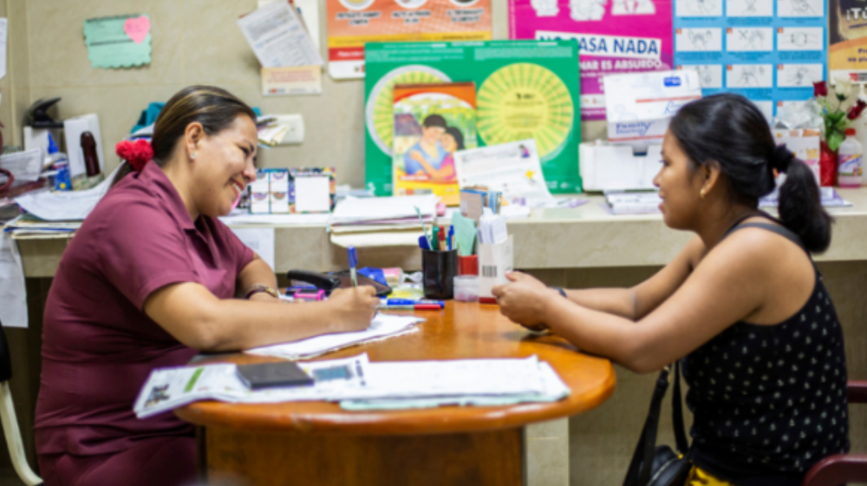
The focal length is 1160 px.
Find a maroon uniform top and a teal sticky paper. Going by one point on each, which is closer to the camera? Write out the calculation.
Maroon uniform top: pixel (115, 317), depth ≈ 185.3 cm
Teal sticky paper: pixel (117, 41), depth ≈ 289.9 cm
Depths: 185.3 < 289.9
Answer: maroon uniform top
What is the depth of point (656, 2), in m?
2.89
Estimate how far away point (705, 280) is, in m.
1.71
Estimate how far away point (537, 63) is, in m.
2.88
